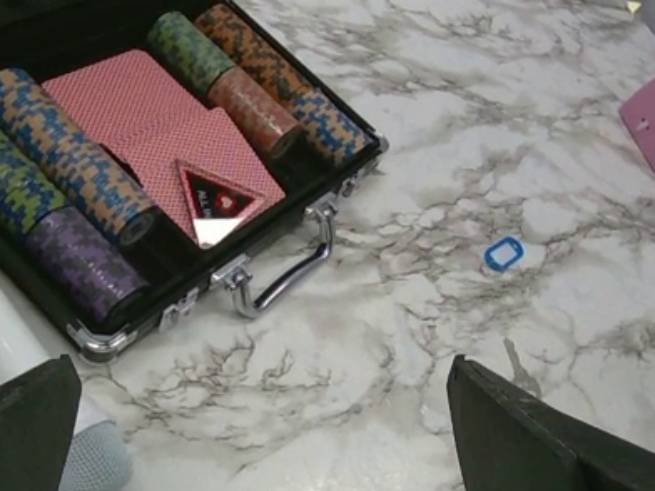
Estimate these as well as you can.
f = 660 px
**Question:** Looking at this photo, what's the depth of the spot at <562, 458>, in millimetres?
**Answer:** 90 millimetres

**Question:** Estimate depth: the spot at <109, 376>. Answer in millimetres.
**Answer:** 378 millimetres

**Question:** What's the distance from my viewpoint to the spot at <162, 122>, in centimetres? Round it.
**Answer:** 47 centimetres

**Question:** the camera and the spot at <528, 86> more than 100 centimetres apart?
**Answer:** nope

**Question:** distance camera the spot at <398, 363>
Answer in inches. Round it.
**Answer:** 18 inches

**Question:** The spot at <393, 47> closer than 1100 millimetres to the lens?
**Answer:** yep

